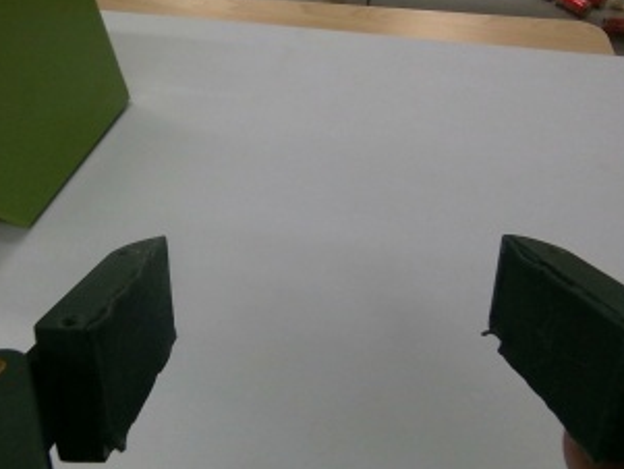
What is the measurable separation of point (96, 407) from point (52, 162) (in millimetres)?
218

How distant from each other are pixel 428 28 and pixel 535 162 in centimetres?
19.6

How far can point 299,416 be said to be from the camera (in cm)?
17.6

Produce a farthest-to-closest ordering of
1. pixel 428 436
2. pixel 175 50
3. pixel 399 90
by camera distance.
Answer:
pixel 175 50, pixel 399 90, pixel 428 436

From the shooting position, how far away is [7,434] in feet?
0.164

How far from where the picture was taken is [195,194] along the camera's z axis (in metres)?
0.252

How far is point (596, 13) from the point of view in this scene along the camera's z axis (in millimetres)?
1785

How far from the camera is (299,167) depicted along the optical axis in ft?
0.872

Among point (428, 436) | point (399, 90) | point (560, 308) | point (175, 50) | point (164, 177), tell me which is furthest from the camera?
point (175, 50)

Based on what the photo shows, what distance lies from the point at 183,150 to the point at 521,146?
206mm

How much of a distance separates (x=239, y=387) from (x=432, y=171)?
0.161 meters

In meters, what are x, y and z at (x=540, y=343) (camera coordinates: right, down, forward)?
(0.041, 0.020, 0.082)

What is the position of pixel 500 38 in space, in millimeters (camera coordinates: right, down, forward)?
(161, -168, 390)

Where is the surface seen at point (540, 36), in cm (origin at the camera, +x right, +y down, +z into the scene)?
(19.6, -17.1, 39.4)

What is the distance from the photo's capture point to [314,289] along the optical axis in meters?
0.213

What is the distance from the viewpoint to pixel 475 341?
0.197m

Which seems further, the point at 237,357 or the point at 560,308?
the point at 237,357

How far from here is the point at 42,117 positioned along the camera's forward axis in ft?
0.752

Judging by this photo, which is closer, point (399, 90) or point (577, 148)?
point (577, 148)

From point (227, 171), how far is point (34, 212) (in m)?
0.106

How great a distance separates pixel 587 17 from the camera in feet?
5.796

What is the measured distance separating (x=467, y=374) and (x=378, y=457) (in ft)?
0.166

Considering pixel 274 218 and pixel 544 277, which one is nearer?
pixel 544 277
